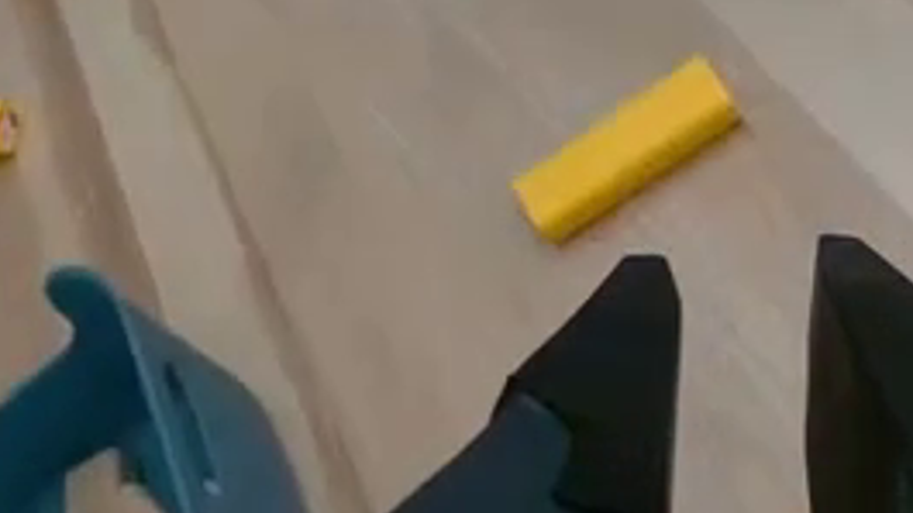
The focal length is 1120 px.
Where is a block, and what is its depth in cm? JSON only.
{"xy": [673, 122], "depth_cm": 35.5}
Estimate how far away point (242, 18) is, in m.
0.496
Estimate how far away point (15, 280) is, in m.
0.481
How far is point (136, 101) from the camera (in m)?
0.501
